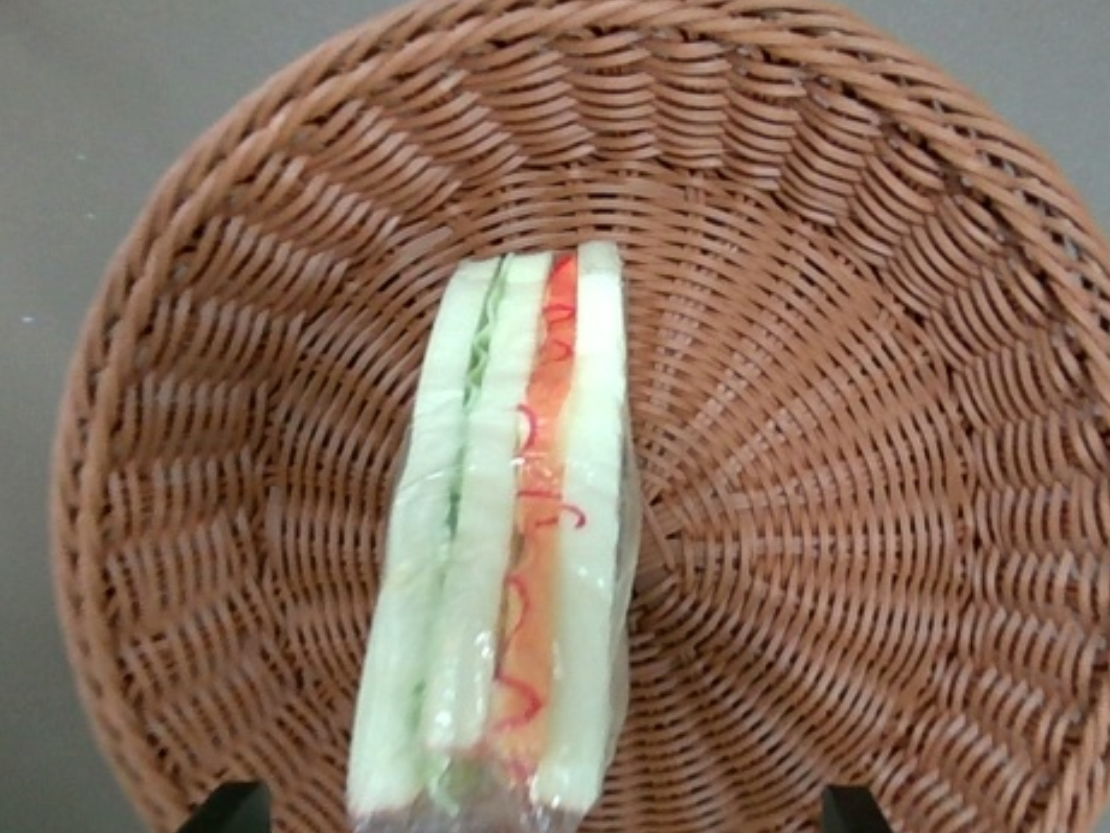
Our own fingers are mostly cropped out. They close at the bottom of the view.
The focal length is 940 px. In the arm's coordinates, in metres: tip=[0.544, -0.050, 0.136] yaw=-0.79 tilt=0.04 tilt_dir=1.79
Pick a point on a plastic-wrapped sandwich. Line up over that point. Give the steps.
Plastic-wrapped sandwich: at (497, 562)
Where the gripper would land: (561, 765)
Offset right in the image ≈ -0.014 m
Offset up in the image ≈ 0.035 m
Image right, in the arm's axes = (cos(yaw), sin(yaw)) = (cos(-0.79), sin(-0.79)) = (0.704, -0.710)
Image up, in the arm's axes = (-sin(yaw), cos(yaw)) = (0.710, 0.704)
Move = offset right · image right + offset up · image up = -0.014 · (0.704, -0.710) + 0.035 · (0.710, 0.704) = (0.015, 0.035) m
New position = tip + move = (0.544, -0.050) + (0.015, 0.035) = (0.559, -0.015) m
Length of the move = √(0.015² + 0.035²) = 0.038 m
Lined up to begin with (within 0.02 m)? 0.038 ≥ 0.02, so no
